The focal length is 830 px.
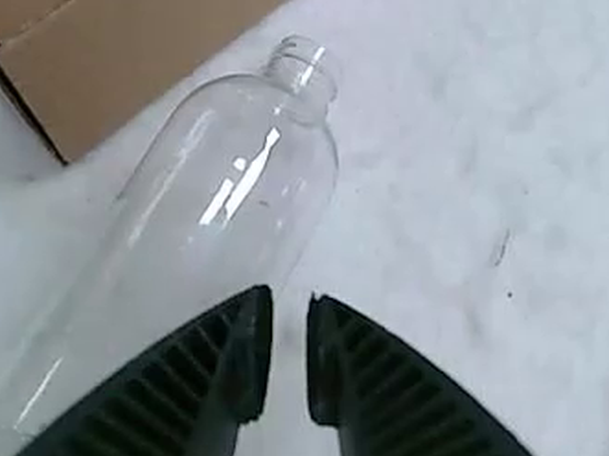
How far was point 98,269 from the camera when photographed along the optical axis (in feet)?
0.694

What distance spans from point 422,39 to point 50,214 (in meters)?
0.113

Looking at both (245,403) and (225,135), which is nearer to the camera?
(245,403)

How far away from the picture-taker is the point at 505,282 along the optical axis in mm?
200

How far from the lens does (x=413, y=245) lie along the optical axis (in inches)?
8.12

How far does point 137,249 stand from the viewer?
0.698ft

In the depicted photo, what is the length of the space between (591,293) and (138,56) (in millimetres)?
127

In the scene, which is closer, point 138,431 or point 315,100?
point 138,431

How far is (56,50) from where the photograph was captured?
19.2 centimetres

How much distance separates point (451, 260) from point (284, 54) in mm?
77

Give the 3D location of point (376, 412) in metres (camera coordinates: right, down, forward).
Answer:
(0.010, 0.025, 0.110)

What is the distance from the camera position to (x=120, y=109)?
224 mm

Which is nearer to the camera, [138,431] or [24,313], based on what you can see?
[138,431]

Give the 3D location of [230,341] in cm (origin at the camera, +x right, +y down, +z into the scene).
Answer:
(-1.1, 1.7, 12.8)

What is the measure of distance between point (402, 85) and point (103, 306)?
99 millimetres

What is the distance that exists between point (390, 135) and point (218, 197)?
0.161ft

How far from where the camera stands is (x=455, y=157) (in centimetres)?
21.6

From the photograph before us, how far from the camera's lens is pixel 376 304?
200mm

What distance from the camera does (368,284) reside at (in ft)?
0.665

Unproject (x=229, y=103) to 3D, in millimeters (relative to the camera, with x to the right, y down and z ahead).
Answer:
(-20, -34, 224)

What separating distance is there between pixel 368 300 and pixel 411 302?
0.034 feet
